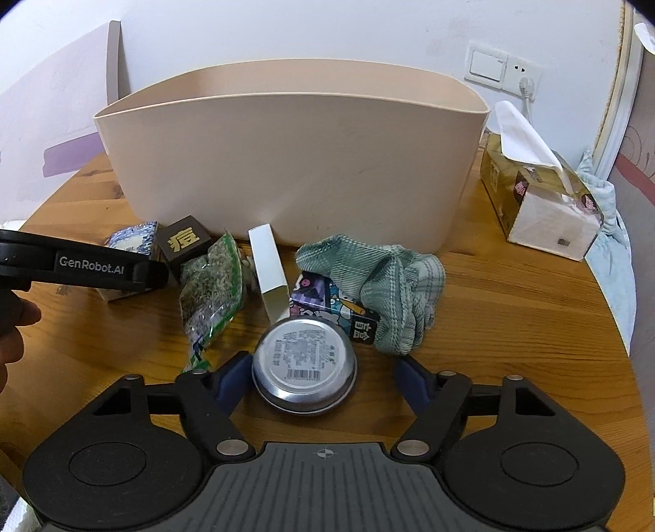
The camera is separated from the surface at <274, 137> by 0.15 m.
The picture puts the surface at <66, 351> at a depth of 0.16 m.
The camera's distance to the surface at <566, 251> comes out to 0.23 m.
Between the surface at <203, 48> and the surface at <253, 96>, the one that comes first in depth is the surface at <253, 96>.
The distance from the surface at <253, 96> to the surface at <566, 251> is 0.29 m.
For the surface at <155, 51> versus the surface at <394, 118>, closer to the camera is the surface at <394, 118>.
